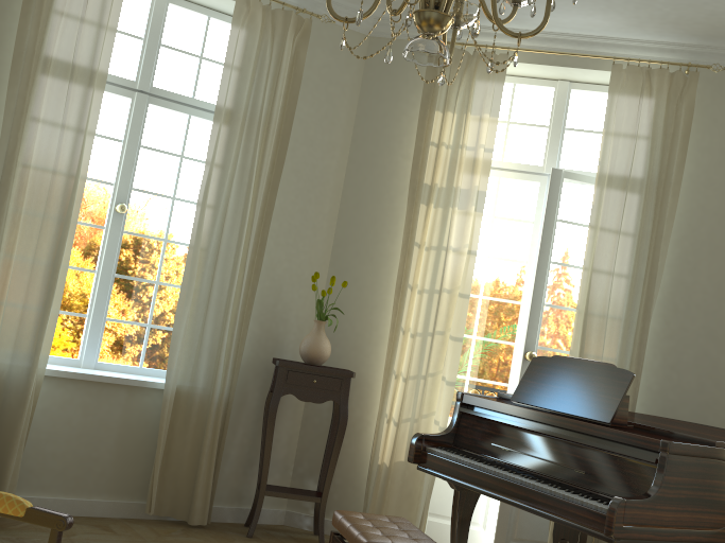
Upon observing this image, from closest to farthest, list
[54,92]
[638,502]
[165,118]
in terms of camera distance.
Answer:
1. [638,502]
2. [54,92]
3. [165,118]

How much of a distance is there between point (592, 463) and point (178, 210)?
135 inches

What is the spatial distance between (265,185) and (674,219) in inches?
105

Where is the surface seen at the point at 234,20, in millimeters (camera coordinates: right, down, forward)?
(-825, -1616, 6050)

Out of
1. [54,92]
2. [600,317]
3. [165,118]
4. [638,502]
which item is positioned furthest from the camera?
[165,118]

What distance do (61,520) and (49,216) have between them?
2.97m

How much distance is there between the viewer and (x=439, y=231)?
6282 millimetres

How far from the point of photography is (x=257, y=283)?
6.16 metres

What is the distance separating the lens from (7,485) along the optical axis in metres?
5.37

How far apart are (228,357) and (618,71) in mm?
3149

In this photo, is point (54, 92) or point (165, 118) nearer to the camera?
point (54, 92)

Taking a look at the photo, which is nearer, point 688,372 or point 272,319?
point 688,372

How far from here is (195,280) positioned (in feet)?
19.9

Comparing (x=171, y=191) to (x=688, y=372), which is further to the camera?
(x=171, y=191)

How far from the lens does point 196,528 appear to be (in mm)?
6002

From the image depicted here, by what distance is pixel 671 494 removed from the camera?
3839 millimetres

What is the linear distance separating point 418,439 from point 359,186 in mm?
2275

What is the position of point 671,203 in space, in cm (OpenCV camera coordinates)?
(197, -44, 592)

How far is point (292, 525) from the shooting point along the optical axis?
21.3 feet

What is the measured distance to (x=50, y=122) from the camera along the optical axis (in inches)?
218

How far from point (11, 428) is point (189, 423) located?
1088 millimetres

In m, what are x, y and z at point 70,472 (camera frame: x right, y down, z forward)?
(-1.77, 1.22, 5.81)

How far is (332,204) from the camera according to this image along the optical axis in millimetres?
6644
